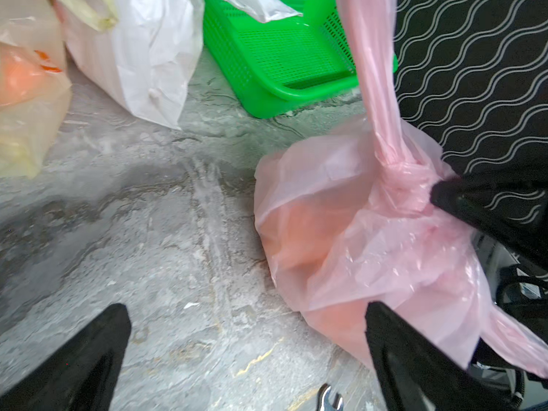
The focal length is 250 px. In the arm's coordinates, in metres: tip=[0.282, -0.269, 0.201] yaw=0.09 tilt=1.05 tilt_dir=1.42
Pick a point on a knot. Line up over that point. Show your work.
Knot: at (403, 182)
Going straight down, the gripper lands at: (178, 327)
Error right in the picture: about 0.117 m
Error up in the picture: about 0.082 m
Picture right, in the arm's axes = (cos(yaw), sin(yaw)) = (cos(0.09), sin(0.09)) = (0.996, 0.090)
Picture up, in the arm's axes = (-sin(yaw), cos(yaw)) = (-0.090, 0.996)
Move = error right * picture right + error up * picture up = 0.117 * (0.996, 0.090) + 0.082 * (-0.090, 0.996) = (0.109, 0.092) m
New position = tip + move = (0.282, -0.269) + (0.109, 0.092) = (0.391, -0.177) m
Length of the move = sqrt(0.109^2 + 0.092^2) = 0.143 m
Lined up already (within 0.02 m)? 0.143 >= 0.02, so no
